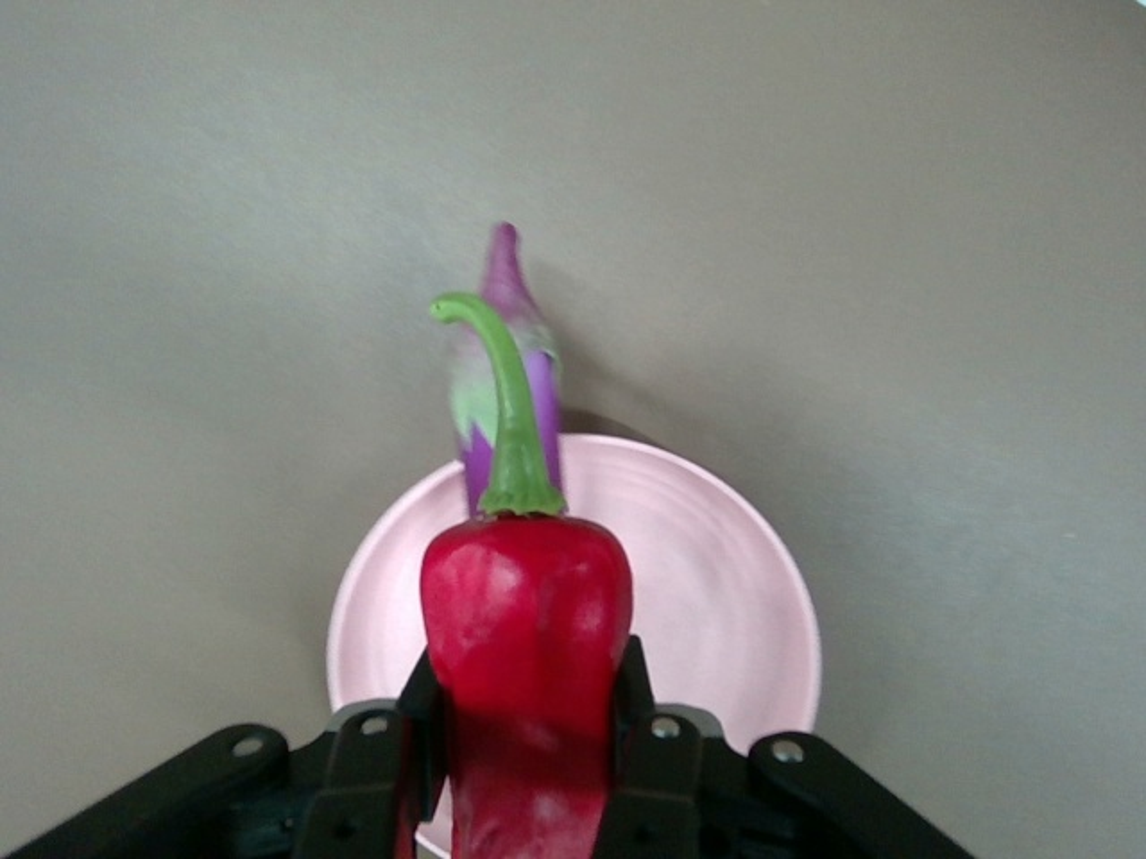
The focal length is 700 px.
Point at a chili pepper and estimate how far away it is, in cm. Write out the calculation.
Location: (527, 586)
Edge pixels: (421, 576), (631, 576)
Apparent span = 631 - 421 = 210 px
True span ≈ 4.1 cm
Distance = focal length · true span / apparent span = 700 · 4.1 / 210 = 13.7 cm
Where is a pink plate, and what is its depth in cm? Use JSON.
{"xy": [726, 618], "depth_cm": 29.2}
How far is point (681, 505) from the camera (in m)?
0.284
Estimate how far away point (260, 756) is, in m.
0.107
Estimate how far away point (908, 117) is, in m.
0.275
